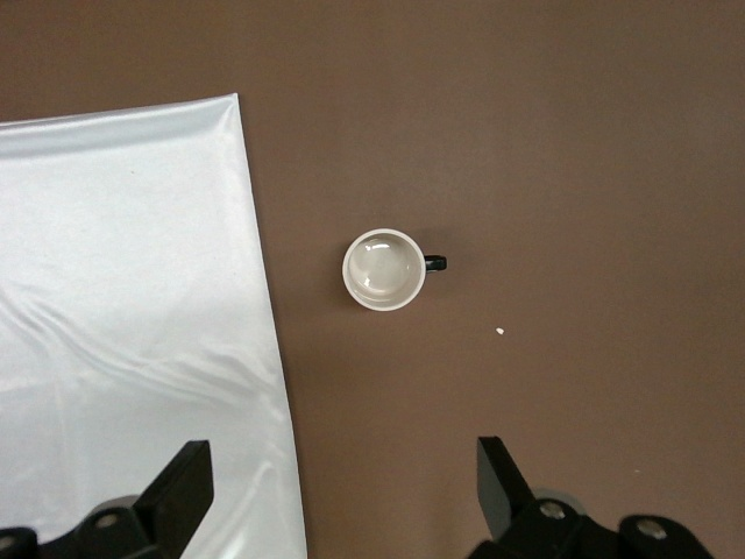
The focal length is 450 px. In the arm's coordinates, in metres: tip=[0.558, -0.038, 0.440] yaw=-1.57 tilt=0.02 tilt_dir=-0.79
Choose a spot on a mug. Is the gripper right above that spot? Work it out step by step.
Mug: at (387, 267)
Going straight down, the gripper lands at: (358, 297)
Error right in the picture ≈ 0.038 m
Error up in the picture ≈ 0.035 m
Picture right, in the arm's axes = (cos(yaw), sin(yaw)) = (cos(-1.57), sin(-1.57)) = (0.001, -1.000)
Picture up, in the arm's axes = (-sin(yaw), cos(yaw)) = (1.000, 0.001)
Move = error right * picture right + error up * picture up = 0.038 * (0.001, -1.000) + 0.035 * (1.000, 0.001) = (0.035, -0.038) m
New position = tip + move = (0.558, -0.038) + (0.035, -0.038) = (0.593, -0.076) m
Length of the move = sqrt(0.035^2 + (-0.038)^2) = 0.052 m
Lined up (within 0.02 m)? 0.052 >= 0.02, so no
